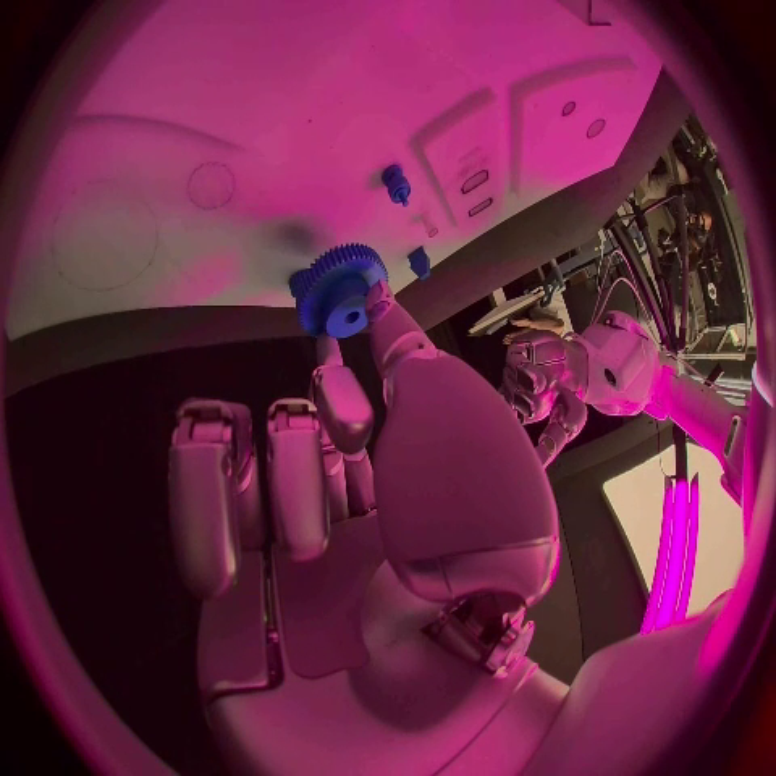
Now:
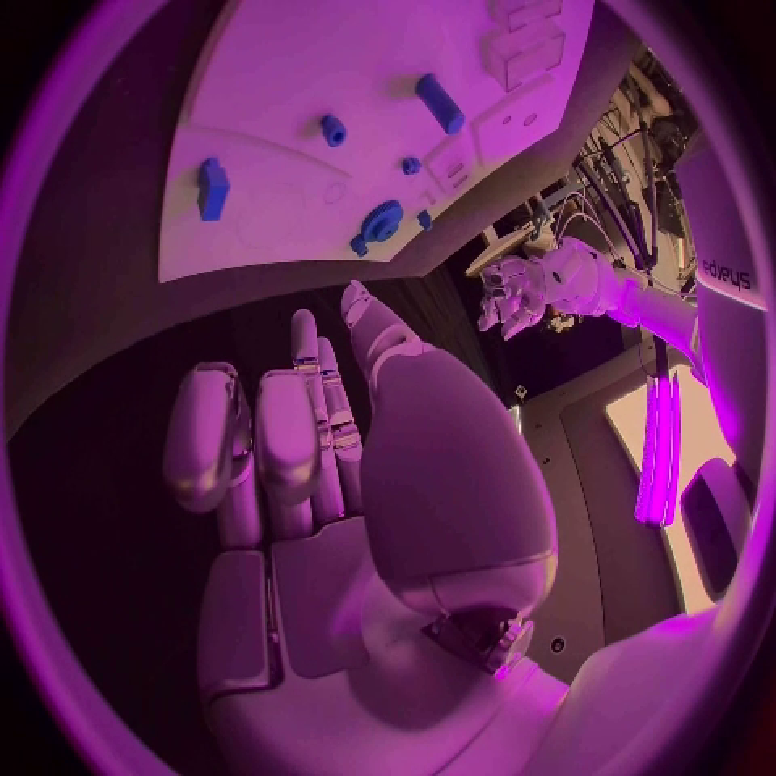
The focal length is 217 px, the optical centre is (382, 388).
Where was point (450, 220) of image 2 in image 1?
[455, 271]
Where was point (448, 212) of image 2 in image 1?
[455, 258]
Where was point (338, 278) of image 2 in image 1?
[293, 330]
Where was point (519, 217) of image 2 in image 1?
[530, 280]
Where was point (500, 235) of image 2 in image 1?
[508, 297]
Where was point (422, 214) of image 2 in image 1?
[416, 253]
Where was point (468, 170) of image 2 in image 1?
[493, 190]
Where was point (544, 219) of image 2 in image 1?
[557, 285]
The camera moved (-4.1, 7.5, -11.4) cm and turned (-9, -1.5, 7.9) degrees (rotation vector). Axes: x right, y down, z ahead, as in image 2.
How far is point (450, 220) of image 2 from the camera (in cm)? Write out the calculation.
Same point in image 1: (455, 271)
Lens distortion: too large to triangulate
Estimated depth ~ 40.1 cm
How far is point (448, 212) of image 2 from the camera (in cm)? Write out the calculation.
Same point in image 1: (455, 258)
Lens distortion: too large to triangulate
Estimated depth ~ 35.7 cm
